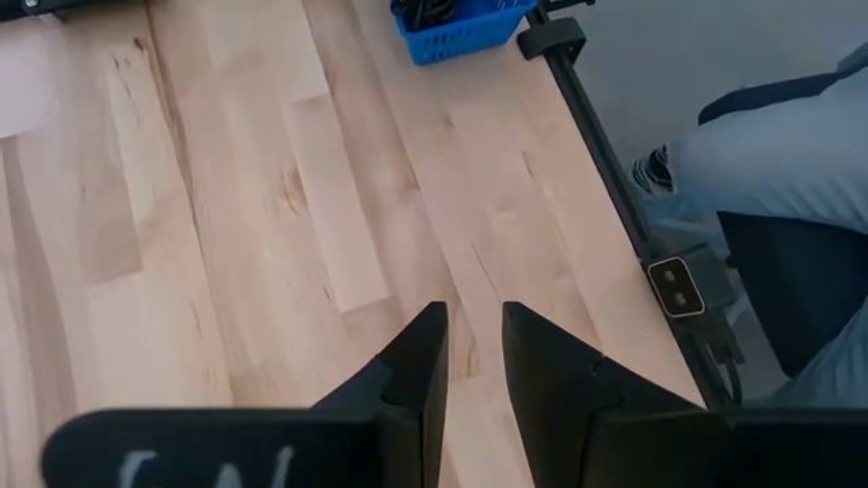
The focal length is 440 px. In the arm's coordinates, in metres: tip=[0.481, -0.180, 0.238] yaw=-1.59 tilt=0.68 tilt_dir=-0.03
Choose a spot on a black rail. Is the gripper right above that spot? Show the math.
Black rail: pixel (596, 129)
Spot straight below the gripper: (450, 374)
Gap right in the image ~ 0.132 m
Gap up in the image ~ 0.207 m
Image right, in the arm's axes = (cos(yaw), sin(yaw)) = (cos(-1.59), sin(-1.59)) = (-0.019, -1.000)
Image up, in the arm's axes = (-sin(yaw), cos(yaw)) = (1.000, -0.019)
Move = gap right * image right + gap up * image up = 0.132 * (-0.019, -1.000) + 0.207 * (1.000, -0.019) = (0.204, -0.136) m
New position = tip + move = (0.481, -0.180) + (0.204, -0.136) = (0.685, -0.316) m
Length of the move = sqrt(0.204**2 + (-0.136)**2) = 0.245 m
Lined up (within 0.02 m)? 0.245 >= 0.02, so no
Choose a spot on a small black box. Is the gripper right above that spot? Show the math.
Small black box: pixel (674, 286)
Spot straight below the gripper: (450, 374)
Gap right in the image ~ 0.167 m
Gap up in the image ~ 0.060 m
Image right, in the arm's axes = (cos(yaw), sin(yaw)) = (cos(-1.59), sin(-1.59)) = (-0.019, -1.000)
Image up, in the arm's axes = (-sin(yaw), cos(yaw)) = (1.000, -0.019)
Move = gap right * image right + gap up * image up = 0.167 * (-0.019, -1.000) + 0.060 * (1.000, -0.019) = (0.057, -0.168) m
New position = tip + move = (0.481, -0.180) + (0.057, -0.168) = (0.538, -0.348) m
Length of the move = sqrt(0.057**2 + (-0.168)**2) = 0.177 m
Lined up (within 0.02 m)? 0.177 >= 0.02, so no
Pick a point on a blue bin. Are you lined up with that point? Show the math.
Blue bin: pixel (455, 38)
Spot straight below the gripper: (450, 374)
Gap right in the image ~ 0.006 m
Gap up in the image ~ 0.258 m
Image right, in the arm's axes = (cos(yaw), sin(yaw)) = (cos(-1.59), sin(-1.59)) = (-0.019, -1.000)
Image up, in the arm's axes = (-sin(yaw), cos(yaw)) = (1.000, -0.019)
Move = gap right * image right + gap up * image up = 0.006 * (-0.019, -1.000) + 0.258 * (1.000, -0.019) = (0.258, -0.011) m
New position = tip + move = (0.481, -0.180) + (0.258, -0.011) = (0.739, -0.191) m
Length of the move = sqrt(0.258**2 + (-0.011)**2) = 0.258 m
Lined up (within 0.02 m)? 0.258 >= 0.02, so no
